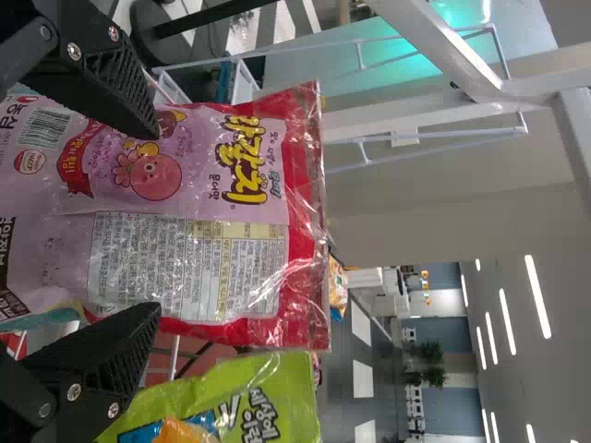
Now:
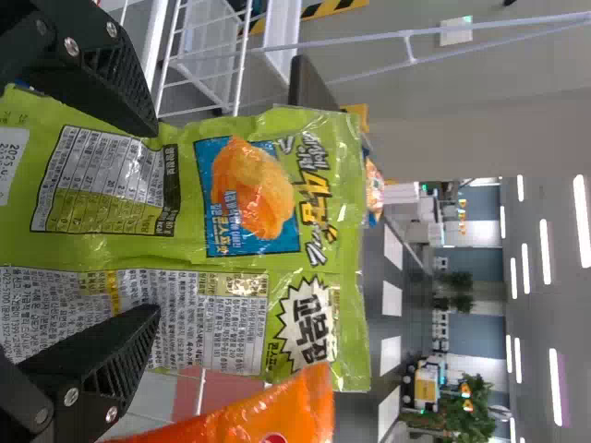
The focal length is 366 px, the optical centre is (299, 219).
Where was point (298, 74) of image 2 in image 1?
hidden
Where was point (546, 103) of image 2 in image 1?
[490, 200]
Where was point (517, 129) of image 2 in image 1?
[468, 221]
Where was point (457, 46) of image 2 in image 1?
[405, 150]
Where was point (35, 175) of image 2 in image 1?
out of view
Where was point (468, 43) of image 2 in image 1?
[415, 147]
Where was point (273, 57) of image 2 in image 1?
hidden
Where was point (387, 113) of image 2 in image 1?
[346, 208]
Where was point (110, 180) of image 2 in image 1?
out of view
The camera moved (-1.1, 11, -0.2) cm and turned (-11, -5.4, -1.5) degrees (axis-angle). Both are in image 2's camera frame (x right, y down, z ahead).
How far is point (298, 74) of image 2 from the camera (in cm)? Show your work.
Same point in image 1: hidden, so can't triangulate
Depth ≈ 110.6 cm
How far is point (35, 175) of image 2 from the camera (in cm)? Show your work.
Same point in image 1: out of view, so can't triangulate
Depth ≈ 17.1 cm
